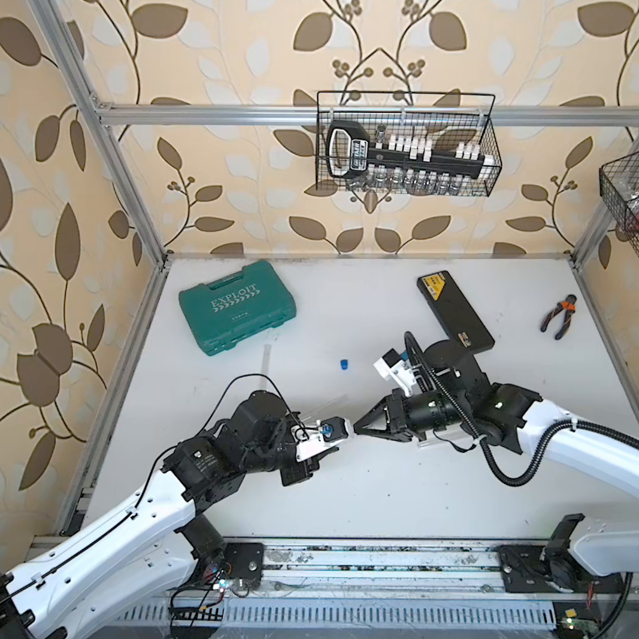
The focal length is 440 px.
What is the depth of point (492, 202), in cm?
112.8
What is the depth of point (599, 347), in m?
1.048
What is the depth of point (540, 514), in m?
0.819
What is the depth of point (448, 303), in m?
1.107
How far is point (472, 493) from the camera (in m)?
0.838
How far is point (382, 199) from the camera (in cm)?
112.3
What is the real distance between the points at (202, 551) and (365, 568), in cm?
28.9
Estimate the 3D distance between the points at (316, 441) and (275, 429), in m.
0.067
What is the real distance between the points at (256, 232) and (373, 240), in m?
0.323
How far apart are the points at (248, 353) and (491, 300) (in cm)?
61.9
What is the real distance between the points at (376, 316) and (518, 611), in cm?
63.5
